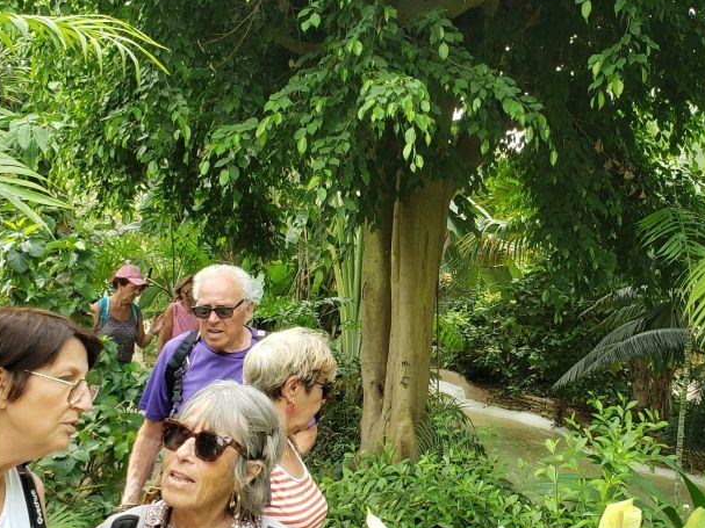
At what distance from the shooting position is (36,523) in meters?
2.01

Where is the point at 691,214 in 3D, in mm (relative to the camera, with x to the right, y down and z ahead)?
(2306, -344, 6497)

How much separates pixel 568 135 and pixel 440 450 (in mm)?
2393

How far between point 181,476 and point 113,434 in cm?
197

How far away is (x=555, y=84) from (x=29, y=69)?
3.77m

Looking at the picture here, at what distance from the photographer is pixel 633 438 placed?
11.3ft

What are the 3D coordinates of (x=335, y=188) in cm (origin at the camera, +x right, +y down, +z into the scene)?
(-8, -39, 515)

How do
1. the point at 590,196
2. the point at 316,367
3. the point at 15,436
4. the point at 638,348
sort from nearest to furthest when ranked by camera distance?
the point at 15,436 → the point at 316,367 → the point at 590,196 → the point at 638,348

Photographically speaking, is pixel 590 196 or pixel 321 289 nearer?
pixel 590 196

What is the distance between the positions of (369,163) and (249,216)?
211cm

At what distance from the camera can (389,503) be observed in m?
5.73

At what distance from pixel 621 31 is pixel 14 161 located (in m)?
4.89

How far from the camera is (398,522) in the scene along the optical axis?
530 centimetres

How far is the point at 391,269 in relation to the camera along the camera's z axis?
22.8 ft

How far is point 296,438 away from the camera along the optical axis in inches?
118

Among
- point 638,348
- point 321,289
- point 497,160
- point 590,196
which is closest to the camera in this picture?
point 590,196

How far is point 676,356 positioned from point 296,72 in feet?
17.4

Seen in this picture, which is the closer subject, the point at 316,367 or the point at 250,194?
the point at 316,367

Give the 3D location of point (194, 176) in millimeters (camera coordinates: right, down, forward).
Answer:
(-1156, -642, 7500)

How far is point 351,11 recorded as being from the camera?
195 inches

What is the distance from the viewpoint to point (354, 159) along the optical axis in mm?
5208

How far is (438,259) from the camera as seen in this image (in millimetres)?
6962

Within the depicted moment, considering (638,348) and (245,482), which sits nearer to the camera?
(245,482)
